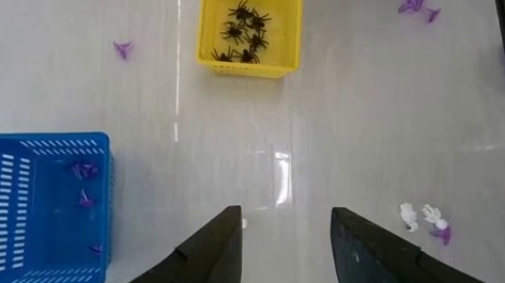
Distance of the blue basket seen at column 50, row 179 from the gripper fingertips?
It's 36.9 cm.

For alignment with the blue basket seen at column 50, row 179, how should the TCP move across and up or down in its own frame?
Move the gripper 24.3 cm to the left and 9.7 cm down.

